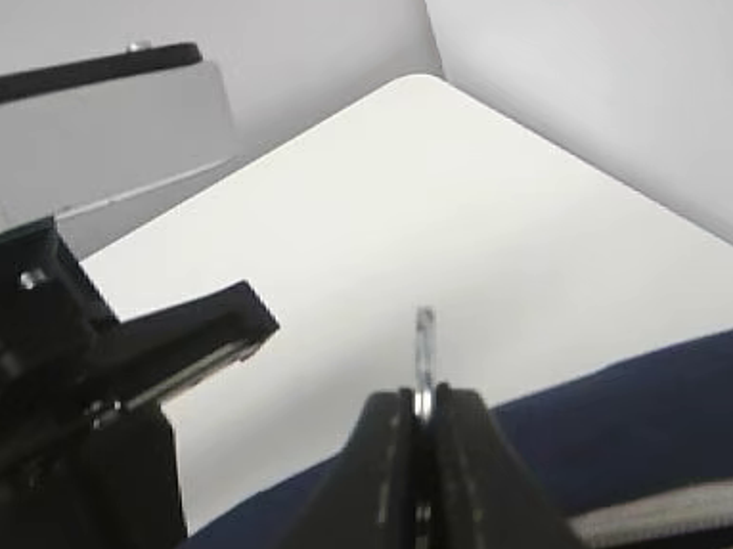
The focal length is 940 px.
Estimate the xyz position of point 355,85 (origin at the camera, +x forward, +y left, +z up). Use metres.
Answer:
(0.816, 0.010, 0.165)

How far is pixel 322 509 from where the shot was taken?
89mm

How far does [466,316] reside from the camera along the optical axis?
575 millimetres

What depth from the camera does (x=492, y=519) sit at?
86 millimetres

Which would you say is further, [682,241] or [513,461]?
[682,241]

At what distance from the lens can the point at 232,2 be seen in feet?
2.364

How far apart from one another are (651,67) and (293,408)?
0.929ft

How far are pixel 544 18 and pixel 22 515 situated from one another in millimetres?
469

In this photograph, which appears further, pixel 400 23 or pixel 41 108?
pixel 400 23

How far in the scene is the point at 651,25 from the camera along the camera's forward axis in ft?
1.630

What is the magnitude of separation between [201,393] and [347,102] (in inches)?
12.92

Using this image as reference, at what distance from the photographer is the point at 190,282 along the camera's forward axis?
0.676m

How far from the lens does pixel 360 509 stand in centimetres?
8.8

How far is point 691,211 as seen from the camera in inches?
21.87

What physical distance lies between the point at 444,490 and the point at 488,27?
0.616 metres

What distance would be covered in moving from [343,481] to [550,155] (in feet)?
1.977

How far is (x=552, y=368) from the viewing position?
52.5cm

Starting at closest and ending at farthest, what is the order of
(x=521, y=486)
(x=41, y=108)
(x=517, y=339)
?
(x=521, y=486) → (x=41, y=108) → (x=517, y=339)

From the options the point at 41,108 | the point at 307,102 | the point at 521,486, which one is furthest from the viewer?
the point at 307,102

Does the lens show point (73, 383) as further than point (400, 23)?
No

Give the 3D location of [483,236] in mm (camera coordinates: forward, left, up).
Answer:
(628, -79, 26)

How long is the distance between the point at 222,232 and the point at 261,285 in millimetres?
79

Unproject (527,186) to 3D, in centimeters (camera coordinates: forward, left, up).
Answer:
(65.2, -11.3, 6.2)
